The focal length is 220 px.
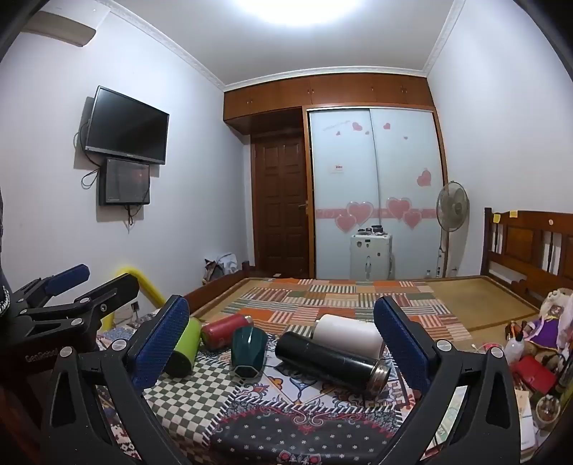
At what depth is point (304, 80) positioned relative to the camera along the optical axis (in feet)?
6.954

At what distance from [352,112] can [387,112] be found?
1.320 ft

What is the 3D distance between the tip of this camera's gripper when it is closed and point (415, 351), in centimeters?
8.2

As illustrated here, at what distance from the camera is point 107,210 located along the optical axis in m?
1.030

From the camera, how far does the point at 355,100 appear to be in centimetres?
202.0

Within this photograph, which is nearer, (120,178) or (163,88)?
(120,178)

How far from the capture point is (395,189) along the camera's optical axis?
2069 millimetres

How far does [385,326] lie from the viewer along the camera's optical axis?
0.096 meters

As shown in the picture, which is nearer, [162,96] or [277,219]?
[162,96]

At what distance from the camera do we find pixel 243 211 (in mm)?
3078

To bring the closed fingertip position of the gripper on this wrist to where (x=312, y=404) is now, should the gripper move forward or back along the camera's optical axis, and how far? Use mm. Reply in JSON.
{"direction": "forward", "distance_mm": 130}

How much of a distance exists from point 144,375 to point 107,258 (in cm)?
138.7

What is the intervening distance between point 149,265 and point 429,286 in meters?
1.942

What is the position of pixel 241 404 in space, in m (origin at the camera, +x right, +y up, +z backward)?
(-0.061, -0.261, -0.263)

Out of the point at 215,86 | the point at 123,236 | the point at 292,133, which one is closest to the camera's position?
the point at 123,236

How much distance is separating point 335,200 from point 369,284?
1.140m

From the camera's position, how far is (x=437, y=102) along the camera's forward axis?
5.579 feet

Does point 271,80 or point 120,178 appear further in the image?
point 271,80

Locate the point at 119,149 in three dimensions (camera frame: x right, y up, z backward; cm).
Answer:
(-98.1, 52.0, -99.7)

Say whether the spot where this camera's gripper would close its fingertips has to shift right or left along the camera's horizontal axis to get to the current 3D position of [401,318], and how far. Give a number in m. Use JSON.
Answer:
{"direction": "right", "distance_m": 0.056}

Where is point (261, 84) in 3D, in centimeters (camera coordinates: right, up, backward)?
(-23.2, 183.5, -224.3)

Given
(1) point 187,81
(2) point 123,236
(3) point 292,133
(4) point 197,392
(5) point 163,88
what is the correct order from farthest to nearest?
(3) point 292,133
(1) point 187,81
(5) point 163,88
(2) point 123,236
(4) point 197,392

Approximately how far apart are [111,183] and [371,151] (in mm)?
2321

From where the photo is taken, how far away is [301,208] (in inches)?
115.85

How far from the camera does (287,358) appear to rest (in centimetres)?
35.1

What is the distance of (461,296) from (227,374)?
1.276 m

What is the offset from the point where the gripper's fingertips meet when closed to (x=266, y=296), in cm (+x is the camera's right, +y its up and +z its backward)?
(-8.5, -32.4, -112.7)
